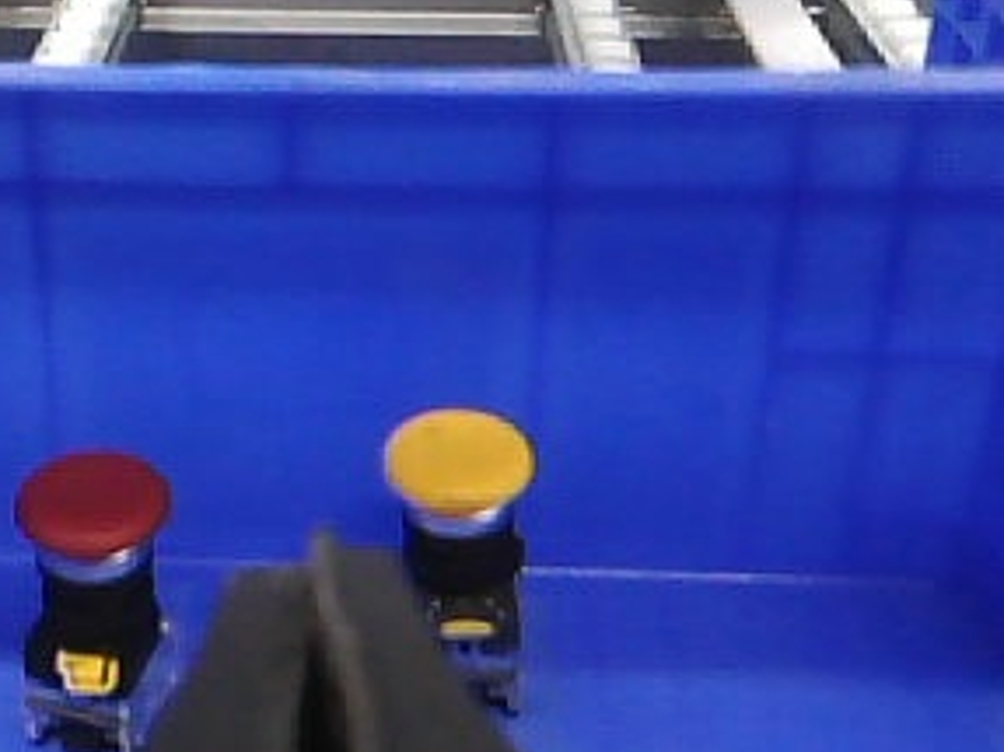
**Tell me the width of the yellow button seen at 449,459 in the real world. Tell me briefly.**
The yellow button seen at 449,459 measures 37 millimeters across.

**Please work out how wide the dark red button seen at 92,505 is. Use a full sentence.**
A gripper closing on the dark red button seen at 92,505 needs an opening of about 39 millimeters.

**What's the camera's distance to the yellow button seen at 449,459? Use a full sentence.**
The camera is separated from the yellow button seen at 449,459 by 441 millimeters.

